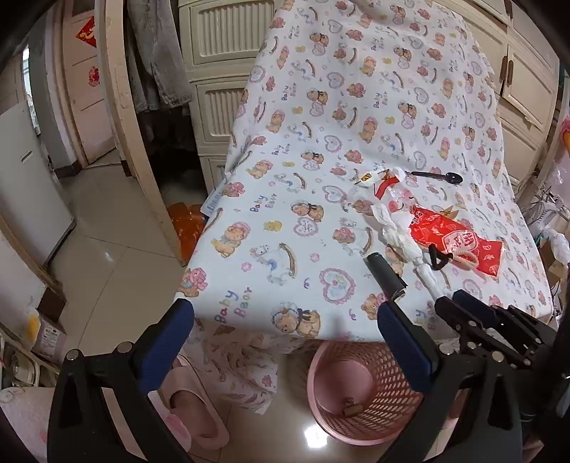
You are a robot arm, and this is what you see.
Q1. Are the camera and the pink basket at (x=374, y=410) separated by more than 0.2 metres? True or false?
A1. True.

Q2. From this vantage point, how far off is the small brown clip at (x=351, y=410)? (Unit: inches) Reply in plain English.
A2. From where the picture was taken, the small brown clip at (x=351, y=410) is about 15 inches away.

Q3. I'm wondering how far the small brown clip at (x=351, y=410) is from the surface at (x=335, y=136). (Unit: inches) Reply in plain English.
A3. A straight line from the surface at (x=335, y=136) to the small brown clip at (x=351, y=410) would be 24 inches long.

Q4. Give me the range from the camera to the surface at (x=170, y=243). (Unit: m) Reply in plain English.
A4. Seen from the camera, the surface at (x=170, y=243) lies at a depth of 0.60 metres.

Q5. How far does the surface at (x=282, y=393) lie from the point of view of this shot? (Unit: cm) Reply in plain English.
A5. Relative to the camera, the surface at (x=282, y=393) sits at a depth of 44 centimetres.

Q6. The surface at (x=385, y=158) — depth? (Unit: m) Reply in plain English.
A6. The range from the camera to the surface at (x=385, y=158) is 0.33 metres.

